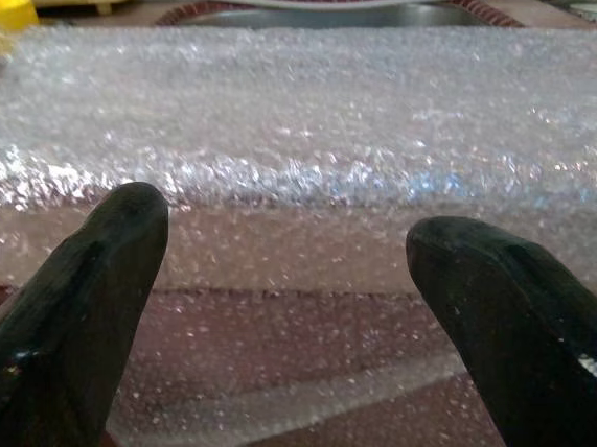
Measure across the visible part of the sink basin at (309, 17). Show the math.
True span: about 39.2 cm
Edges: (180, 20), (471, 14)
Apparent span = sqrt((471 - 180)^2 + (20 - 14)^2) = 291 px
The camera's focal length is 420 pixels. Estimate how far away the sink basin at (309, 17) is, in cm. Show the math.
Distance from the camera = focal length * true span / apparent span = 420 * 39.2 / 291 = 56.6 cm
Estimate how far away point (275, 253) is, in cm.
22.1
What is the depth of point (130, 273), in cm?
8.2
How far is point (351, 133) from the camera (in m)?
0.211
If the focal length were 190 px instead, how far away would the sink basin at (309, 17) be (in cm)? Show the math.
Distance from the camera = focal length * true span / apparent span = 190 * 39.2 / 291 = 25.6 cm
